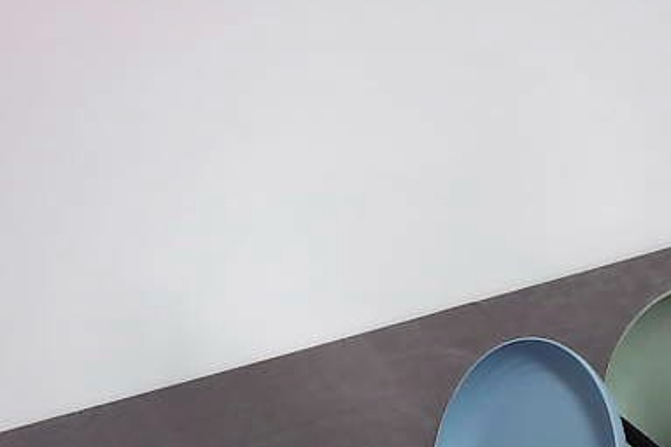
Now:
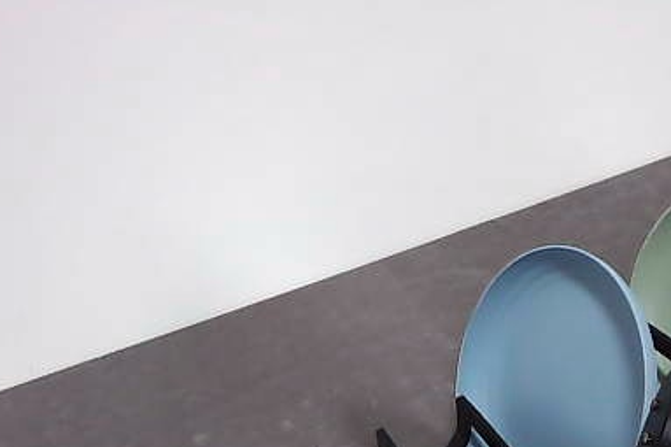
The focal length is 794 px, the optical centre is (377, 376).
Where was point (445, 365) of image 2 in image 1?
[422, 445]
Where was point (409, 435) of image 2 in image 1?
out of view
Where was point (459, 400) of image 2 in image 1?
out of view
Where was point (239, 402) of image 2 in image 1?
out of view
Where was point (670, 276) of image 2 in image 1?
[644, 372]
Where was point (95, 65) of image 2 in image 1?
[101, 131]
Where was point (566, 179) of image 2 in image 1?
[548, 269]
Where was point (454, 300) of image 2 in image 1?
[434, 379]
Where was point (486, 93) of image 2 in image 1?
[475, 183]
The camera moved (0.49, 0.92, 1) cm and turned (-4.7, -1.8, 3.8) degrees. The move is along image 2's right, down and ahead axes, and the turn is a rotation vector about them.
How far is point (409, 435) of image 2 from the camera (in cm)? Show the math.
Match in image 1: out of view, so can't triangulate
Depth ≈ 69.0 cm
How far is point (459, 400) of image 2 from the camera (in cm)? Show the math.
Match in image 1: out of view, so can't triangulate
Depth ≈ 59.9 cm
